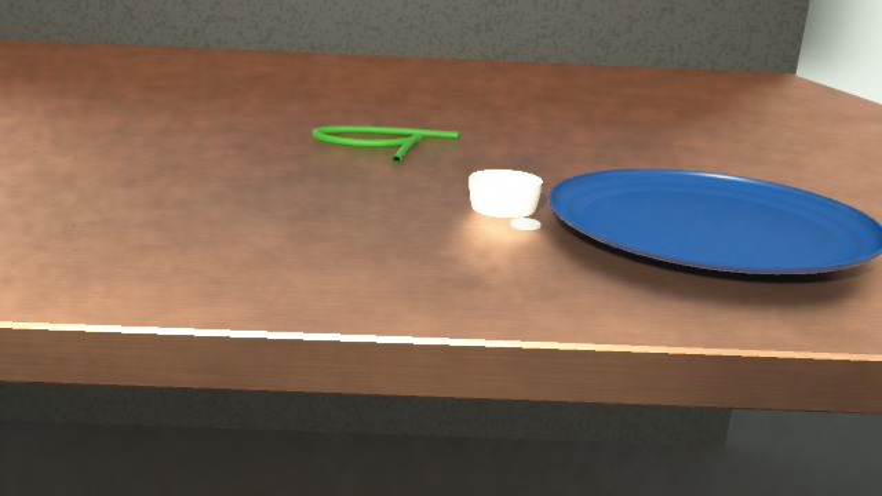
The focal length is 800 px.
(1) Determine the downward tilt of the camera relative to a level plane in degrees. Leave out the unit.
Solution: 20
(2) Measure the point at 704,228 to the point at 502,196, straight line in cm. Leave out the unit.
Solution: 13
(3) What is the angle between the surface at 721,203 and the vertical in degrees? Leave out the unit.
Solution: 90
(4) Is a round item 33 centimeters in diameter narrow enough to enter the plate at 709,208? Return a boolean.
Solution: False
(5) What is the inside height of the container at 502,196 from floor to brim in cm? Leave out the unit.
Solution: 2
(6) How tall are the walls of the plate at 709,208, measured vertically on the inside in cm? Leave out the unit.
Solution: 1
